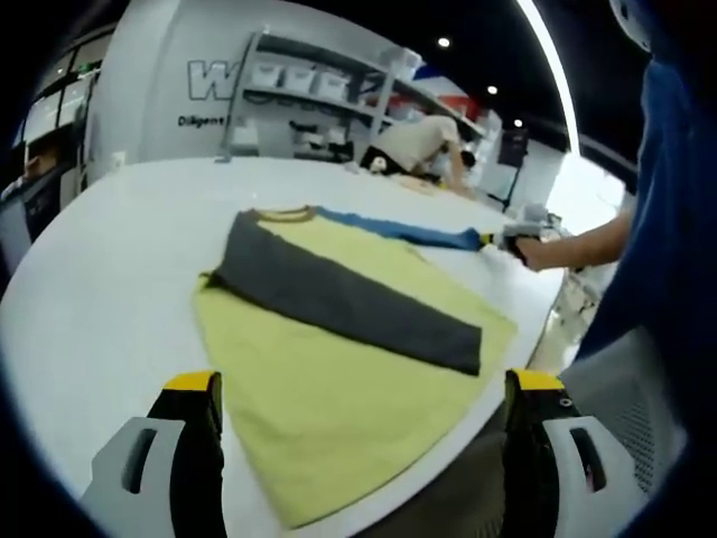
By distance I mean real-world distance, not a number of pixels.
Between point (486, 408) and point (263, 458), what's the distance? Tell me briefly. roughly 7.7 inches
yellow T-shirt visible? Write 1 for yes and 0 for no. 1
